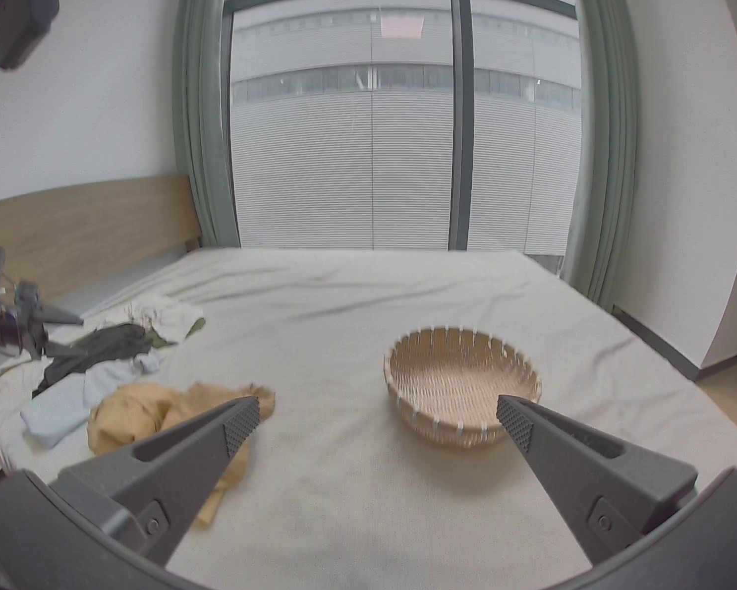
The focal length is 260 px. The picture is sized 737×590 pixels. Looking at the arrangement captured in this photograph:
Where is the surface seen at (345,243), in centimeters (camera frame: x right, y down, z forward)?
(-13.8, -30.6, 151.7)

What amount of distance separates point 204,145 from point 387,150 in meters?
1.060

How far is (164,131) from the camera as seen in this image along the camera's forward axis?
1.096 meters

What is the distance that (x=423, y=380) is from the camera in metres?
0.501

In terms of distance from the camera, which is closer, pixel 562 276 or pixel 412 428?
pixel 412 428

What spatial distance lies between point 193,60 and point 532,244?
7.514 ft

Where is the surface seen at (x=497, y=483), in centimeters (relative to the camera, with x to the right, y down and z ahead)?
(17.7, 26.8, 29.3)

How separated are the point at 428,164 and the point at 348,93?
60.8cm

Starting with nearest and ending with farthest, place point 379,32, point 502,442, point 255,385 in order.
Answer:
point 502,442, point 255,385, point 379,32

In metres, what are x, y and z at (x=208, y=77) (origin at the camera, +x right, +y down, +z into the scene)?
(-0.923, -1.192, 0.998)

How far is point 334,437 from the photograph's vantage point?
1.284ft

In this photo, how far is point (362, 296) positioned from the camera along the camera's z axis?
2.807 ft

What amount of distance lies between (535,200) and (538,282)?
0.627m

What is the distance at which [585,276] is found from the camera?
4.070ft

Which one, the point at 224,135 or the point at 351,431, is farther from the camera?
the point at 224,135

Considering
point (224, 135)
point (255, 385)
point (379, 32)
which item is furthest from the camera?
point (224, 135)

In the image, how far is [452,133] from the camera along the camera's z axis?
1.232 metres

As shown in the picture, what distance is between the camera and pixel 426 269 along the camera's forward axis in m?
1.083

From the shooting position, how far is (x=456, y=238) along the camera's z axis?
53.86 inches

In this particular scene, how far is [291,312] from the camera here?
0.757 m

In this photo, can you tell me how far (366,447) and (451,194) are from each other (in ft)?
4.514

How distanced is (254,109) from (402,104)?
0.886 meters

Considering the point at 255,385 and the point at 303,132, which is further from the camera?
the point at 303,132
